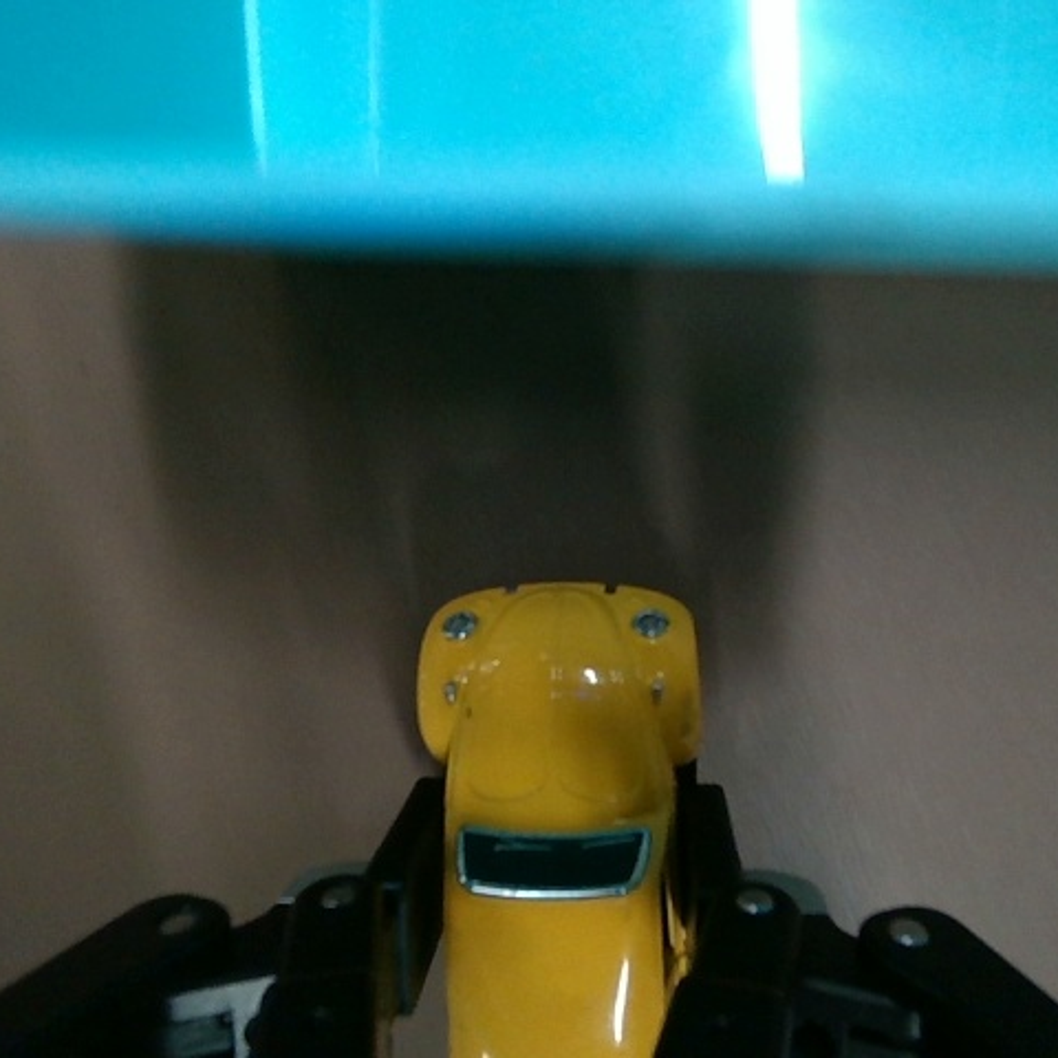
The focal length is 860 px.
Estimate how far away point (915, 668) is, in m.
0.167
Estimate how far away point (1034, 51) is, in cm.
14.5
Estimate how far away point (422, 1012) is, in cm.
18.7
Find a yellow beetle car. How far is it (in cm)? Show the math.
Location: (558, 688)
Edges: (446, 819), (673, 819)
Apparent size = 673 − 446 = 227 px
Real size ≈ 3.5 cm
Depth = focal length × real size / apparent size = 860 × 3.5 / 227 = 13.3 cm
